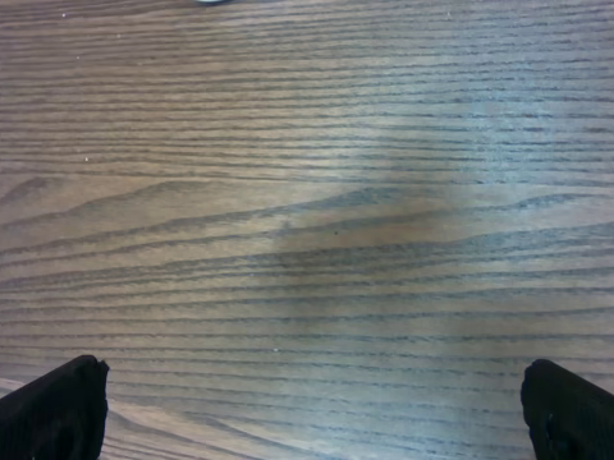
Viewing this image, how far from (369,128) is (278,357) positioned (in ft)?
0.373

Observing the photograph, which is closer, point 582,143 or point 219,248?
point 582,143

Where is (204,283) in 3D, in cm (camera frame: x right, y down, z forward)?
(-5.0, 2.6, 20.6)

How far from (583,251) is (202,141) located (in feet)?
0.564

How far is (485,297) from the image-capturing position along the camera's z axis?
0.557 feet

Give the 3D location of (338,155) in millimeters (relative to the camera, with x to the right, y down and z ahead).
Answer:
(14, -33, 182)

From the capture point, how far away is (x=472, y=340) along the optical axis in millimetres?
173

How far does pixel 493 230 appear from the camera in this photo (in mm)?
167

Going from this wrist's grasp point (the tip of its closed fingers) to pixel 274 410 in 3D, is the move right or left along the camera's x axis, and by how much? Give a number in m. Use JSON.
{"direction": "left", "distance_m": 0.020}

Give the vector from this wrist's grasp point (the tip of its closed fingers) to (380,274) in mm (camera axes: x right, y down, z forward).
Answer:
(29, -15, 86)

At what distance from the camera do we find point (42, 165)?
0.746 ft

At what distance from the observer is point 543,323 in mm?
164

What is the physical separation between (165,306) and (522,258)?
16.9 cm

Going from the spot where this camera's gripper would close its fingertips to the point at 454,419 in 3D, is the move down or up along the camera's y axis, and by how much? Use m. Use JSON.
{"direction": "down", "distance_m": 0.048}

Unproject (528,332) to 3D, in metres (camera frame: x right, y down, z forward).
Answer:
(0.091, 0.042, 0.166)

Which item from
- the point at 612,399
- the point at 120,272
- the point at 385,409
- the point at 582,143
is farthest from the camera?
the point at 120,272

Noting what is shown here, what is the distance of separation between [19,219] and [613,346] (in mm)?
295

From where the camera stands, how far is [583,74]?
153 mm

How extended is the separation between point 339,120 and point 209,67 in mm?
68

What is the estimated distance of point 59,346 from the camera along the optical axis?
235mm

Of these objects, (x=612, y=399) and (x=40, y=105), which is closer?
(x=612, y=399)

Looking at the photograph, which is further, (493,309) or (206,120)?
(206,120)

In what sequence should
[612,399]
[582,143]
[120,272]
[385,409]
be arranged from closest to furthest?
[612,399] → [582,143] → [385,409] → [120,272]

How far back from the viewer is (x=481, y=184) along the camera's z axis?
166 mm

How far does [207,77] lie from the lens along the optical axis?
0.196 metres

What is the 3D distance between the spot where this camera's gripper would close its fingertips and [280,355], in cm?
10.7
